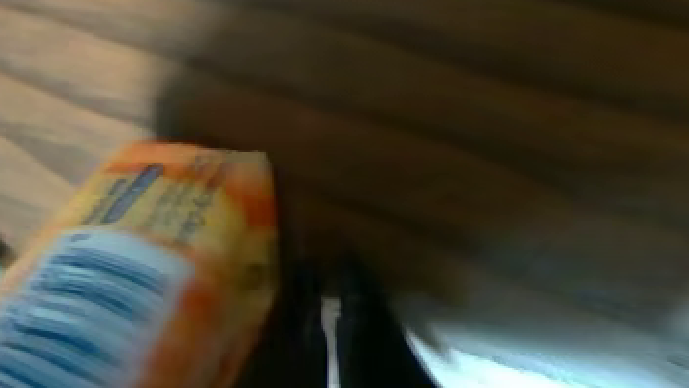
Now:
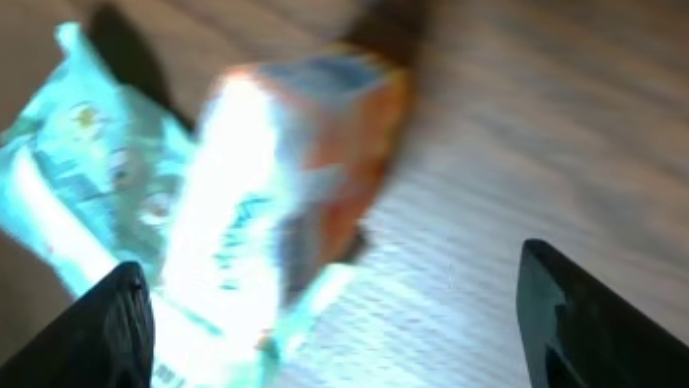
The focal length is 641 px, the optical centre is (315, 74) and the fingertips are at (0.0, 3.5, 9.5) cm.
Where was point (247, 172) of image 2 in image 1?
out of view
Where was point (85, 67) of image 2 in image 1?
out of view
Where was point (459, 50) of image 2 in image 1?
[327, 98]
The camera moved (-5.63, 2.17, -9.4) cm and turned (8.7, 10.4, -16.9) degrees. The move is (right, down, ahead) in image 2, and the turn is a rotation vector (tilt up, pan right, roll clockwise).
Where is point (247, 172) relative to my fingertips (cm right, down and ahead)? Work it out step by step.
Match in image 1: out of view, so can't triangulate
Estimated depth ≈ 11.7 cm
Right of the camera = (x - centre x) × depth / focal length = (247 - 315) × 11.7 / 641 = -1.2 cm
Down from the camera = (y - centre y) × depth / focal length = (172 - 74) × 11.7 / 641 = 1.8 cm
Offset = (right, down, depth) - fingertips = (-1.2, 1.8, 11.7) - (0.0, 3.5, 9.5) = (-1.2, -1.7, 2.2) cm
Would the fingertips close on that exact spot? no
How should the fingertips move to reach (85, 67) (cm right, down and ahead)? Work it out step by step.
Match in image 1: out of view, so can't triangulate
Estimated depth ≈ 20.4 cm
Right of the camera = (x - centre x) × depth / focal length = (85 - 315) × 20.4 / 641 = -7.3 cm
Down from the camera = (y - centre y) × depth / focal length = (67 - 74) × 20.4 / 641 = -0.2 cm
Offset = (right, down, depth) - fingertips = (-7.3, -0.2, 20.4) - (0.0, 3.5, 9.5) = (-7.3, -3.7, 10.9) cm
Would the fingertips close on that exact spot? no
